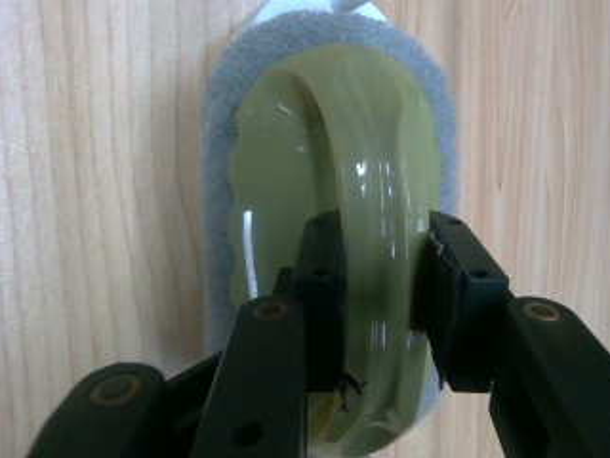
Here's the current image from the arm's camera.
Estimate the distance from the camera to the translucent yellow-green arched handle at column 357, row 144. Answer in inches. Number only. 3.5
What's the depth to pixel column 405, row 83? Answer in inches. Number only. 3.6
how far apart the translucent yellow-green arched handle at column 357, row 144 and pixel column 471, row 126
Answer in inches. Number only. 5.9
